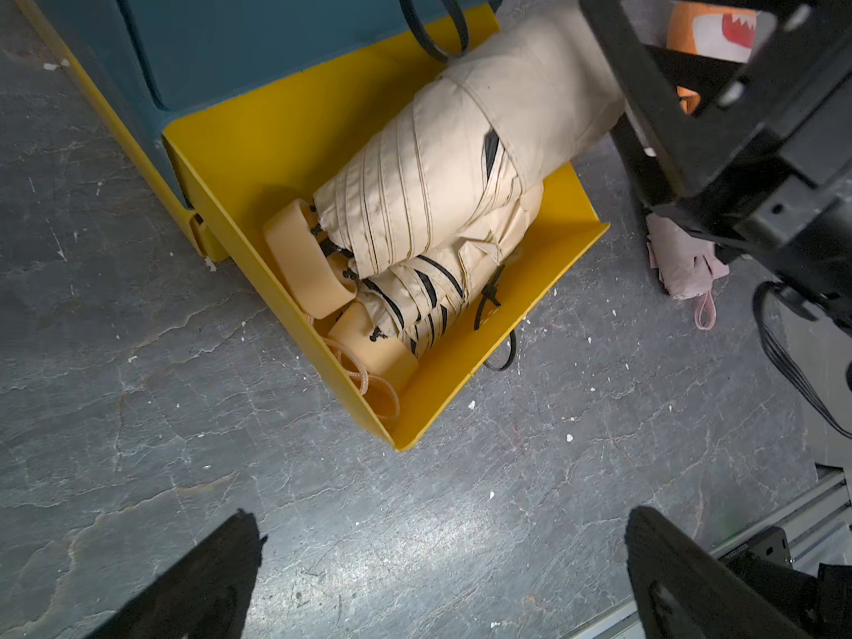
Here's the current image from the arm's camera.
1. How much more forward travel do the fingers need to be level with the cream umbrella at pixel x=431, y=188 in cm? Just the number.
11.1
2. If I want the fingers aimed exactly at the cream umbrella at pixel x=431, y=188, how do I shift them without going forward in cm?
left by 0.5, up by 6.0
